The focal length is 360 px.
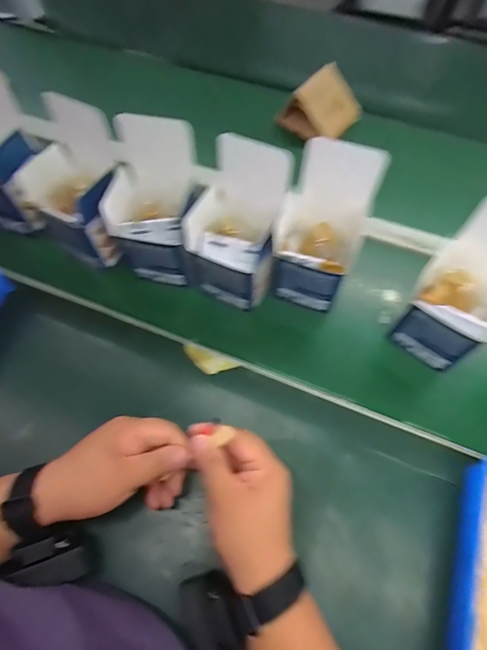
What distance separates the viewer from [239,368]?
17.12 inches

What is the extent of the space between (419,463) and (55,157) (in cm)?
56.0

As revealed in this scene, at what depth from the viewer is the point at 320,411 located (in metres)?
0.407

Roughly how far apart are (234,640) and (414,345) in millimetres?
339

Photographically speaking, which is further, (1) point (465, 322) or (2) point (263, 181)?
(2) point (263, 181)

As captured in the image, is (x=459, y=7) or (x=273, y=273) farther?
(x=459, y=7)

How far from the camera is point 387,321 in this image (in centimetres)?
47.7

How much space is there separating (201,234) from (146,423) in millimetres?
217

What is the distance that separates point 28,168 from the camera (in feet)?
1.477

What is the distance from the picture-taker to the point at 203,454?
1.058 feet

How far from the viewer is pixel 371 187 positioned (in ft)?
1.253

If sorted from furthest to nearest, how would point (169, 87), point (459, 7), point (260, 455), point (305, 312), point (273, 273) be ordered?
point (459, 7)
point (169, 87)
point (305, 312)
point (273, 273)
point (260, 455)

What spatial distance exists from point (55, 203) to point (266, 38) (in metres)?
0.957

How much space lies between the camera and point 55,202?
0.514 meters

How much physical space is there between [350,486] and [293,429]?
8.2 cm

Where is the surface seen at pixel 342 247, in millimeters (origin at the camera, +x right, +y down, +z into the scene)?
(118, -92, 423)

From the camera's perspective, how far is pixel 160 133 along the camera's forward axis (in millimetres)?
404

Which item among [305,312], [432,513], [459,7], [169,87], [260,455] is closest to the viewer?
[260,455]

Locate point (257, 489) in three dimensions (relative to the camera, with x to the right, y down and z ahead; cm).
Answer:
(1.2, 13.7, 30.2)

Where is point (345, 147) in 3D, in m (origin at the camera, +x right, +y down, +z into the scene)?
(0.105, -0.181, 0.362)

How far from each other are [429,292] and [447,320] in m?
0.036

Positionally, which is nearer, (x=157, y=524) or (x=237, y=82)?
(x=157, y=524)

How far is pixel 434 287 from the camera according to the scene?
384mm
